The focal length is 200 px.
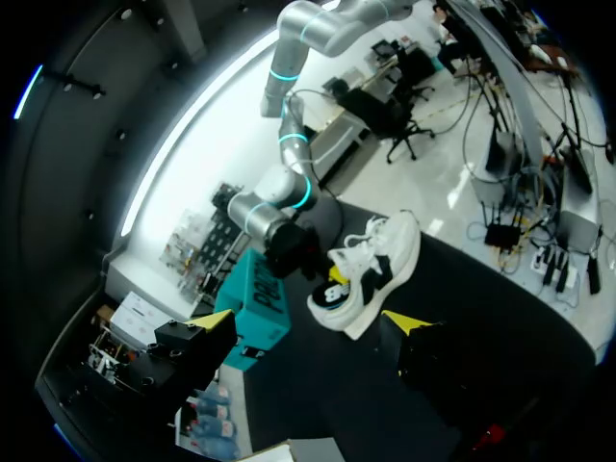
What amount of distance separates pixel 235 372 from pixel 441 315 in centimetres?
277.1

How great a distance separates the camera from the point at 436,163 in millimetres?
1491

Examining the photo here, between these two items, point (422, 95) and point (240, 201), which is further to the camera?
point (422, 95)

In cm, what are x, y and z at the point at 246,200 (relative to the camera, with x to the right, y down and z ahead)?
(-16.3, -9.4, 51.3)

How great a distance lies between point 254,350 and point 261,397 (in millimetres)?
155

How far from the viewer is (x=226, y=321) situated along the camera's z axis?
0.091 m

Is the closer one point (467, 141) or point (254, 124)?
point (467, 141)

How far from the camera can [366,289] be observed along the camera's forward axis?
34.4 centimetres

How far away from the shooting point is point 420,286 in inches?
12.65

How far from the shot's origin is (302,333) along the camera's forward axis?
1.642ft

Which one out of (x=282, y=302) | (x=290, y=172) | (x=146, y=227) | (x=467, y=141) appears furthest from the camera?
(x=146, y=227)

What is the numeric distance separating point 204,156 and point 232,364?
3.089 m

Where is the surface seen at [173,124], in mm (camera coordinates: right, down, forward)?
(-1893, -1566, 2066)

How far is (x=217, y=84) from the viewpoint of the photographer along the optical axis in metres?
2.116

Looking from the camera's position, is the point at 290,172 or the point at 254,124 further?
the point at 254,124

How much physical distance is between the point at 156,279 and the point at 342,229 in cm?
387.9

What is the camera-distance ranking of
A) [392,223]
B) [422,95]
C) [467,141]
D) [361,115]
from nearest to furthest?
[392,223] → [467,141] → [361,115] → [422,95]

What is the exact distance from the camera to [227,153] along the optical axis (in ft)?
9.216

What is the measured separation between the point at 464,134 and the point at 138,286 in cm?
495.0

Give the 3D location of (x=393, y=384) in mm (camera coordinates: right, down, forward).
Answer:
(136, 238, 242)

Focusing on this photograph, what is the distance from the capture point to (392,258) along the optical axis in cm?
35.1

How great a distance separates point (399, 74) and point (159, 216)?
4.818m

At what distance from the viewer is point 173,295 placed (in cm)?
306.3
